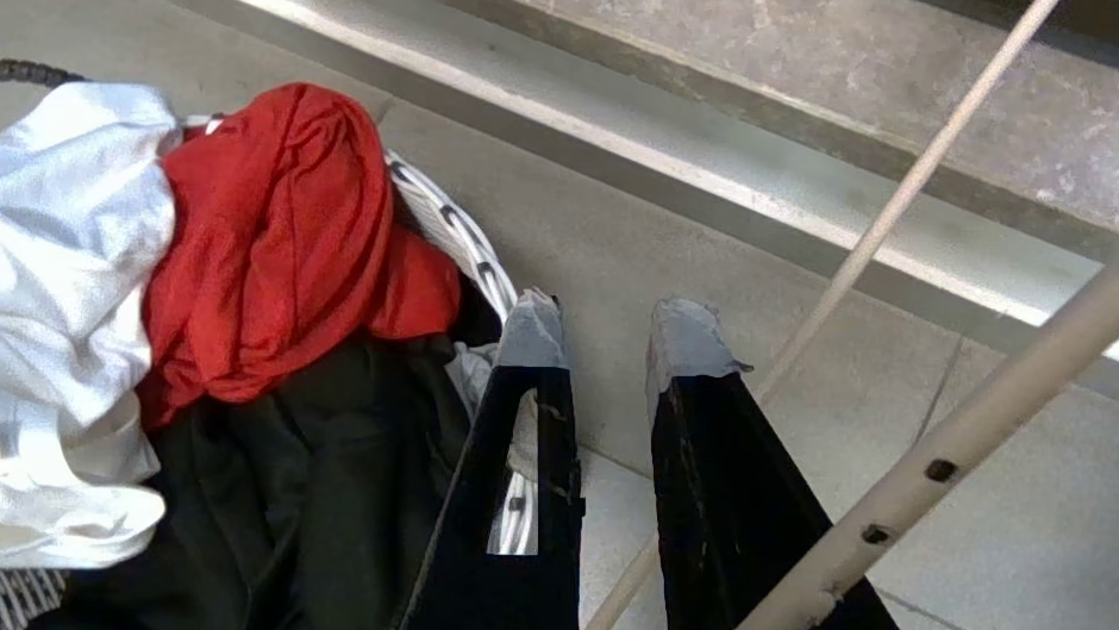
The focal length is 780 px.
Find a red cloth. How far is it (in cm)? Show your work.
Location: (293, 267)
Endpoints: (220, 124), (307, 365)
Span in pixels = √((307 − 220)² + (365 − 124)²) = 256 px
Real span ≈ 12.9 cm
Depth = focal length × real span ÷ span in pixels = 780 × 12.9 ÷ 256 = 39.3 cm
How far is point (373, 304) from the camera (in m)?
0.421
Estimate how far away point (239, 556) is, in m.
0.395
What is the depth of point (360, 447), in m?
0.388
